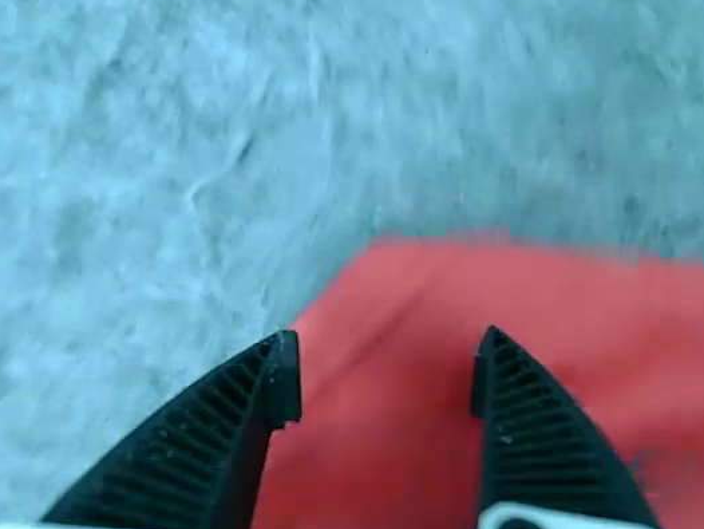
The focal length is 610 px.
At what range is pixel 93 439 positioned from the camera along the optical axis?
0.522 ft

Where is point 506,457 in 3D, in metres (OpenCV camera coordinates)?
(0.023, 0.029, 0.094)

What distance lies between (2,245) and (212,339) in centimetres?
5.5

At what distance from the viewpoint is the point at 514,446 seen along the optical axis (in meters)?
0.096

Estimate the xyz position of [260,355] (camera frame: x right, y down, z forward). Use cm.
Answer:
(-1.8, 1.8, 12.2)

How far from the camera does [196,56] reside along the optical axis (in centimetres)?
13.8

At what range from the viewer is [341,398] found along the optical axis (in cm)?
15.0

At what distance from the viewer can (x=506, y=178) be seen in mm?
158

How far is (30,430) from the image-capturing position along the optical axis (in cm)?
15.6

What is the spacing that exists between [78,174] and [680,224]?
154 millimetres

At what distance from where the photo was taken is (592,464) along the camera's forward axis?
0.093 m

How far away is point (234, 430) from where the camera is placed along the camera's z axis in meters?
0.101

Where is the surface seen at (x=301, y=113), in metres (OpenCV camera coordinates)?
(-0.012, -0.036, 0.145)

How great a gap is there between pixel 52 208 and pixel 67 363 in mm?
40

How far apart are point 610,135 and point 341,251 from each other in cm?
7.4

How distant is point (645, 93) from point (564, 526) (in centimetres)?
11.9

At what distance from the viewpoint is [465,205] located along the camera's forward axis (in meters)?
0.158
